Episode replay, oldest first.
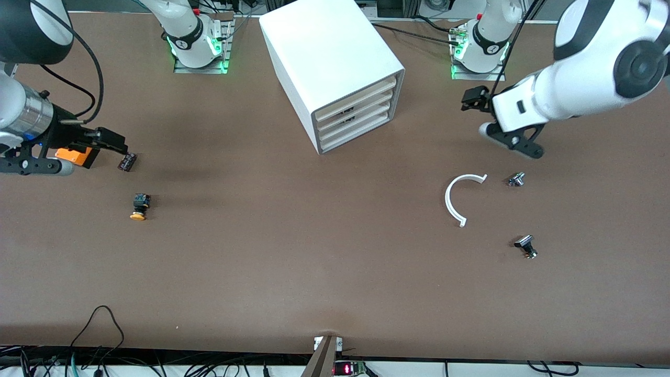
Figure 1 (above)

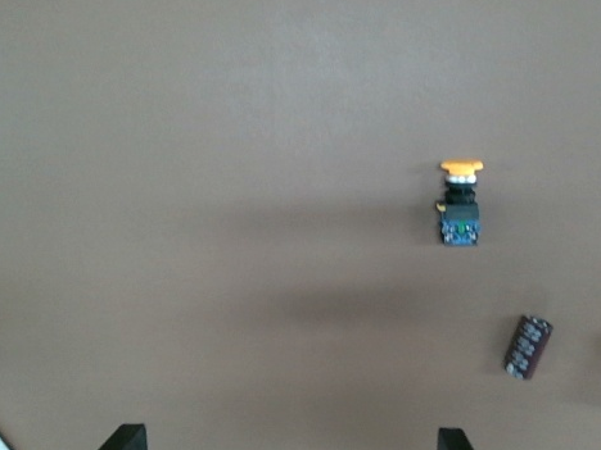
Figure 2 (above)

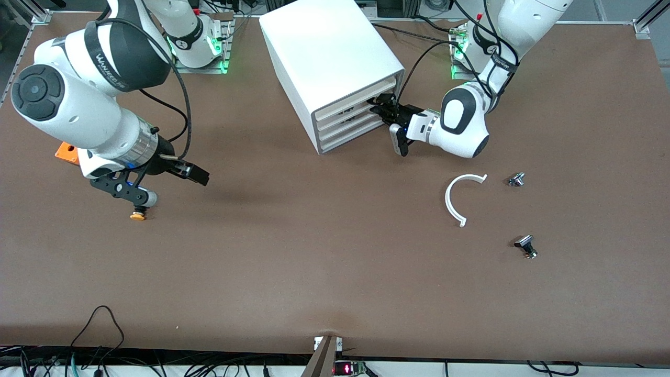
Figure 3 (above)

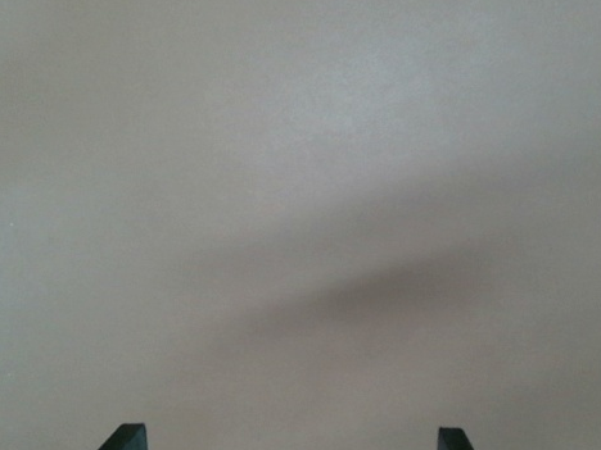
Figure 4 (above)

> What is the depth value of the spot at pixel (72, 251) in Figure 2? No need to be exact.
It's 21 inches away.
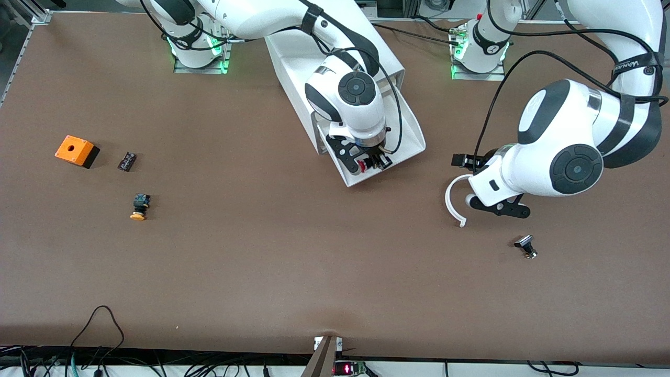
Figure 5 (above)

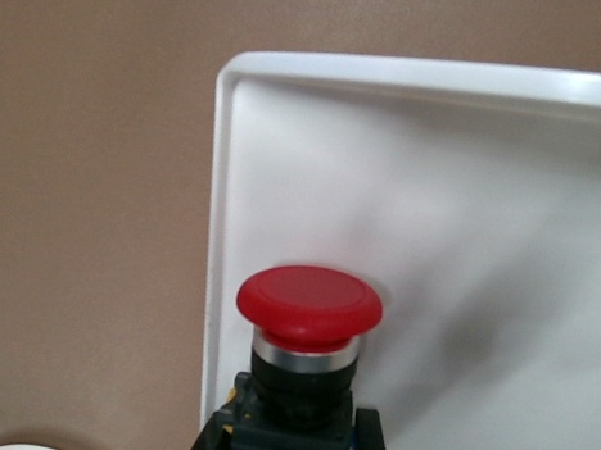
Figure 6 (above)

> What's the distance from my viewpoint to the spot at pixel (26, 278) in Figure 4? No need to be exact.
Depth: 21 inches.
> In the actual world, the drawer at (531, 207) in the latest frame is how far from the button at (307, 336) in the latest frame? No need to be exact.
The distance is about 3 inches.
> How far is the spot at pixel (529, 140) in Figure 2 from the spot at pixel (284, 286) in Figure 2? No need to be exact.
approx 11 inches
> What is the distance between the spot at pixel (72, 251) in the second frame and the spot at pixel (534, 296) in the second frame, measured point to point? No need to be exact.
roughly 19 inches
